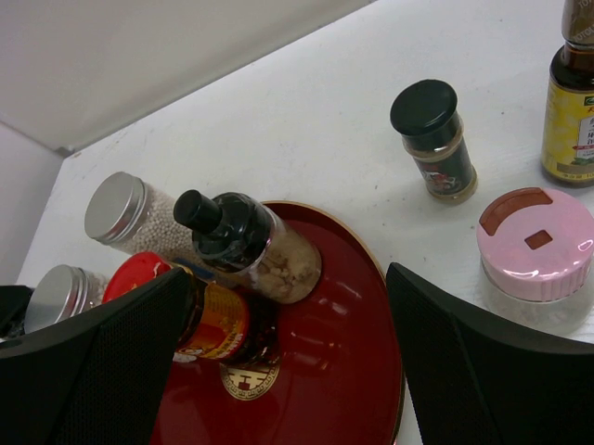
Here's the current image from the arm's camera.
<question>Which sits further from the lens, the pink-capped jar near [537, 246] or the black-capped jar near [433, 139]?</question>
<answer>black-capped jar</answer>
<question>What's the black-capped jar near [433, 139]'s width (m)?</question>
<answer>0.037</answer>
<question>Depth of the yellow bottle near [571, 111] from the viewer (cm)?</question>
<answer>19.6</answer>
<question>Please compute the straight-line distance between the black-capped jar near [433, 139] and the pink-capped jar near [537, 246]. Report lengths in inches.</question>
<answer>3.8</answer>
